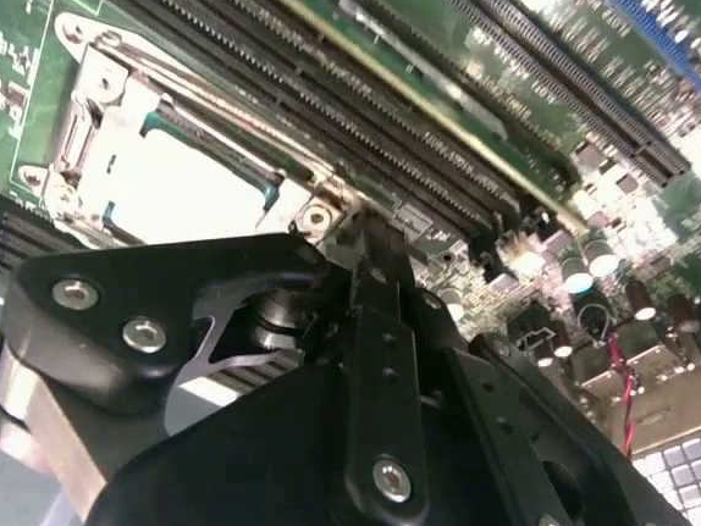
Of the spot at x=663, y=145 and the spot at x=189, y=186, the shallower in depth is the spot at x=663, y=145.
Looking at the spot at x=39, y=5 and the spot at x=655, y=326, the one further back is the spot at x=655, y=326.
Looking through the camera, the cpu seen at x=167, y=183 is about 14.6 cm away.
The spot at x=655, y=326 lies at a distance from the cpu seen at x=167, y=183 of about 16.3 cm.
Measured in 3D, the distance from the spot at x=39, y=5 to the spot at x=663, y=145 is 16.3 cm.
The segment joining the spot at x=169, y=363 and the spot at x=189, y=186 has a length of 8.9 cm.
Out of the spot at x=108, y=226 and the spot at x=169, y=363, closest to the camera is the spot at x=169, y=363.
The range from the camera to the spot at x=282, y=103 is 13.1 cm.
